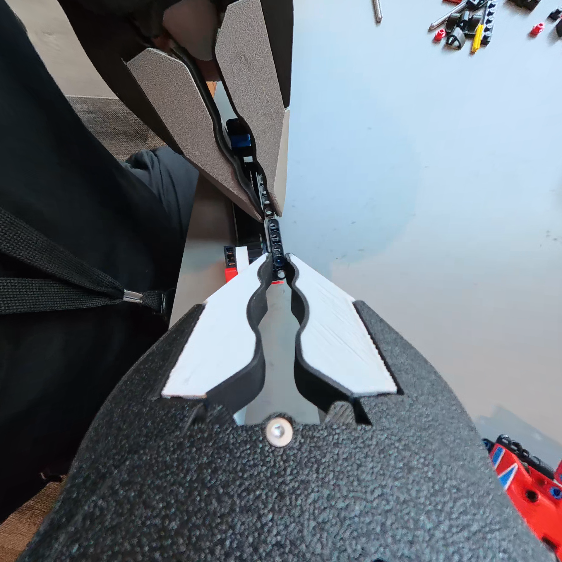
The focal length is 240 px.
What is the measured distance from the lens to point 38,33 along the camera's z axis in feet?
3.659

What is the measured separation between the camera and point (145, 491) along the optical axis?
0.043 m

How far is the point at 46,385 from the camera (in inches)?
6.54

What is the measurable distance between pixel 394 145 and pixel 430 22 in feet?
0.403

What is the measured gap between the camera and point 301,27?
0.215m

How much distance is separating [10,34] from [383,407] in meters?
0.266

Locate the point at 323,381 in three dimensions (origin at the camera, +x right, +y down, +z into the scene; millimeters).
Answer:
(12, 29, 67)

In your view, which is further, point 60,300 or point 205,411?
point 60,300

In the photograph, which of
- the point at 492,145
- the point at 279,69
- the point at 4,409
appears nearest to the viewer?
the point at 279,69

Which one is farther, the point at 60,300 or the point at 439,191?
the point at 439,191

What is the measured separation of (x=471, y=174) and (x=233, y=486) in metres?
0.243

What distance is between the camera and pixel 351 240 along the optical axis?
0.182 m

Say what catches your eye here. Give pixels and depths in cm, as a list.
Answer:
- short beam [276, 240]: 15.2 cm

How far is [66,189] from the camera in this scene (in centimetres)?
16.2

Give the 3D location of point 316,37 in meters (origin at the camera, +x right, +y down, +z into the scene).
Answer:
(0.032, -0.219, 0.212)

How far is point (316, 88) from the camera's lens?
20.4cm

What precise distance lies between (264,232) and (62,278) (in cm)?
13.7

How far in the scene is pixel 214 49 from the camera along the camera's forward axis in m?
0.105
